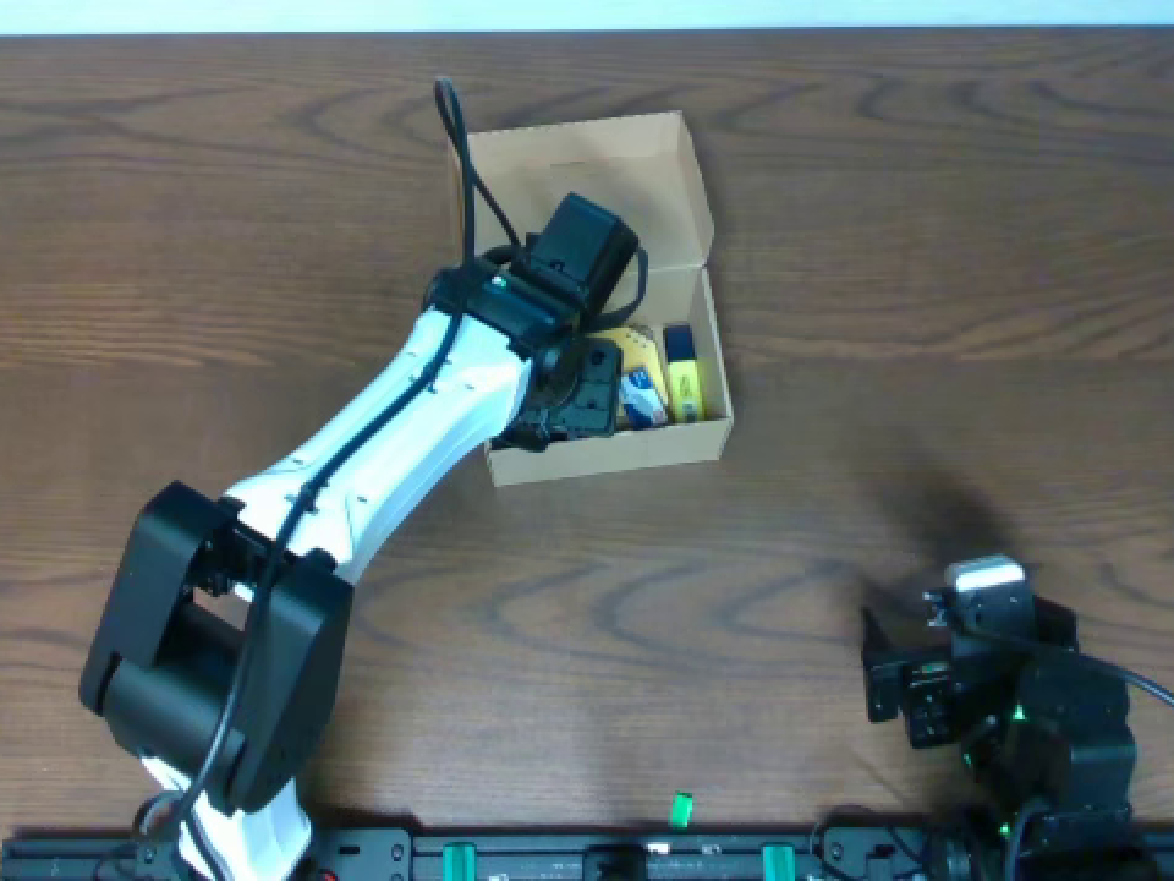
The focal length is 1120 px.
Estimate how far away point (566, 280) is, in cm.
66.0
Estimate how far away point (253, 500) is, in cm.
47.4
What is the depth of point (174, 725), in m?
0.473
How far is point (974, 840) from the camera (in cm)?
68.7
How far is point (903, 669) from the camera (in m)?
0.731
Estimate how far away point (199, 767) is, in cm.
47.4
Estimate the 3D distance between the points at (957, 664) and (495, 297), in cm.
38.2
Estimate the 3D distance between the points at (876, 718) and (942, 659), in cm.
7.5
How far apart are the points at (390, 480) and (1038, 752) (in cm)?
38.4
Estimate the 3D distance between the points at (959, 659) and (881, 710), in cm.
7.4
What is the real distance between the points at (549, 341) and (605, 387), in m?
0.186
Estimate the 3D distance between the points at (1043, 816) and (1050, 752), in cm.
3.4
